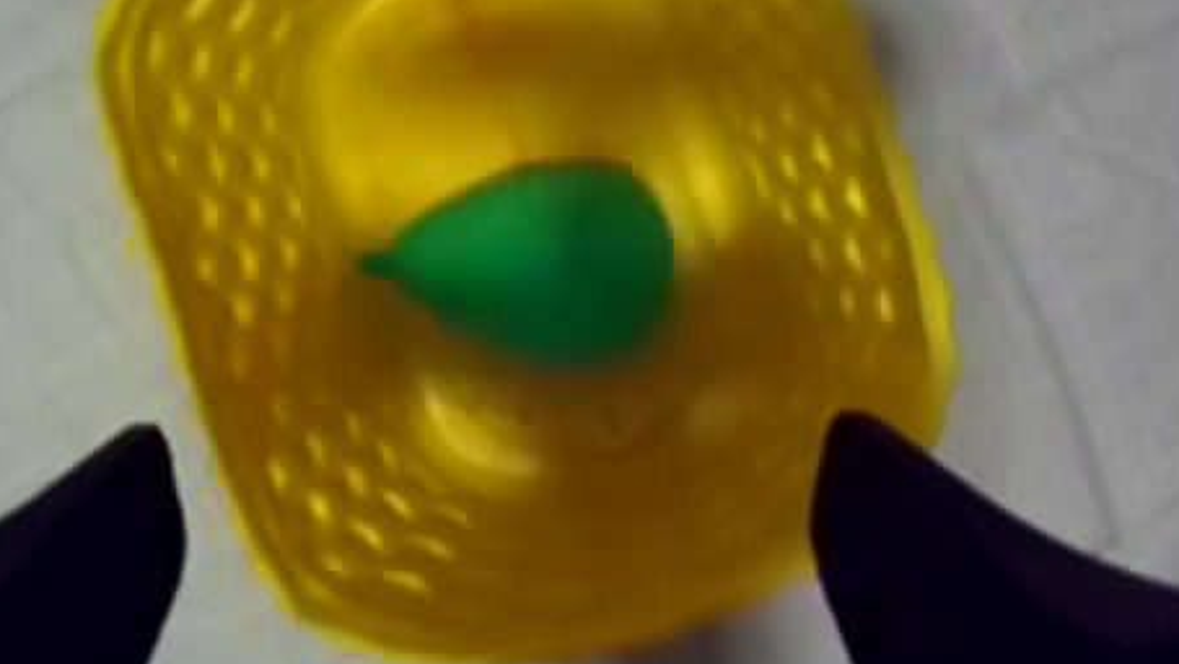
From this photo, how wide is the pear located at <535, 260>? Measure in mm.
My estimate is 54 mm.

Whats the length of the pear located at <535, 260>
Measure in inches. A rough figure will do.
I'd put the pear located at <535, 260> at 4 in.

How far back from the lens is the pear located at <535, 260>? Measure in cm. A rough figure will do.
I'd estimate 27 cm.

